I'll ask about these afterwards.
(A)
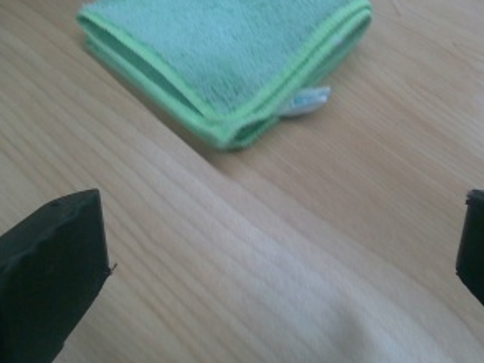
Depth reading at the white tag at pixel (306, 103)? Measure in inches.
~7.4 inches
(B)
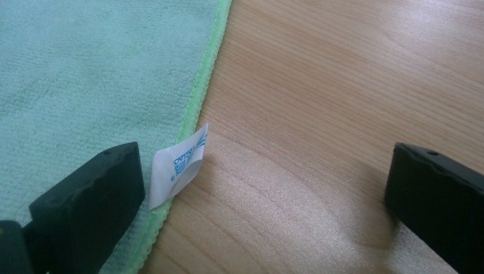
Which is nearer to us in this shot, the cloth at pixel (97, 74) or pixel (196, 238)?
pixel (196, 238)
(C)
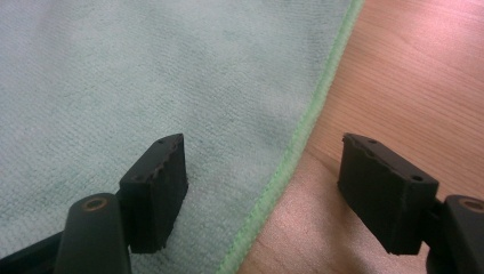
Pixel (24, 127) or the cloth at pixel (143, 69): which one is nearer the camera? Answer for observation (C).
pixel (24, 127)
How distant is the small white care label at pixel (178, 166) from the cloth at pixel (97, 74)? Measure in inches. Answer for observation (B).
~3.0 inches
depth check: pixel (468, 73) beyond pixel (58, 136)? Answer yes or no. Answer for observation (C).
yes
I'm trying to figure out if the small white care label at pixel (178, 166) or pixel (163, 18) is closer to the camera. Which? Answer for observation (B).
the small white care label at pixel (178, 166)
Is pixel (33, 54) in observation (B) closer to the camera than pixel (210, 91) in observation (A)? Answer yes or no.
yes
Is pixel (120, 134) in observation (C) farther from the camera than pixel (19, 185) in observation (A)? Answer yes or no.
no
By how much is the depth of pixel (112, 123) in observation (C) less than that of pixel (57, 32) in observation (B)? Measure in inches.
1.0 inches
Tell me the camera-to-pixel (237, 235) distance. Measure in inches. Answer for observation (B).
~3.6 inches
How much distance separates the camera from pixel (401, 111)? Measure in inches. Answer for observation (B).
~4.5 inches
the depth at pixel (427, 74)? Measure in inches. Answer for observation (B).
~4.8 inches
